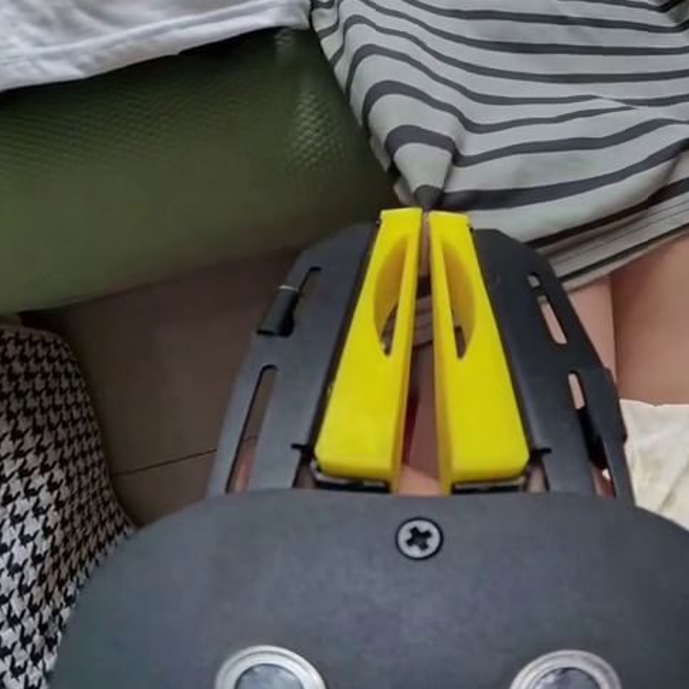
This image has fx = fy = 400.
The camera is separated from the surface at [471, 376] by 78 millimetres.
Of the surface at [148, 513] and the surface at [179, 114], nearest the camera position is the surface at [179, 114].
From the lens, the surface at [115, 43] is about 206 millimetres away.
